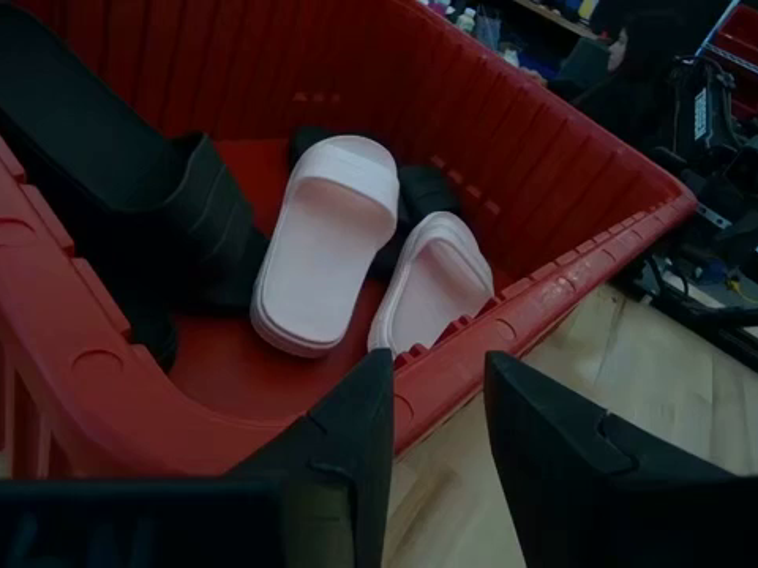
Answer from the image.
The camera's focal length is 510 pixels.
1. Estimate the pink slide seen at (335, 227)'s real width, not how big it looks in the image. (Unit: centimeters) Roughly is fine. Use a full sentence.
Width-wise, the pink slide seen at (335, 227) comes in at 9 cm.
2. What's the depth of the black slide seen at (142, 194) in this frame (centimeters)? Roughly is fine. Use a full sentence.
The distance between the camera and the black slide seen at (142, 194) comes out to 34 cm.
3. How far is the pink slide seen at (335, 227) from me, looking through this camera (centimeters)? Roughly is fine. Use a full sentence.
In camera coordinates, the pink slide seen at (335, 227) has a depth of 44 cm.
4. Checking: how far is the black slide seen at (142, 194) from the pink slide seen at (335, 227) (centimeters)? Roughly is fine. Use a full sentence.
Measured in 3D, the distance from the black slide seen at (142, 194) to the pink slide seen at (335, 227) is 15 cm.
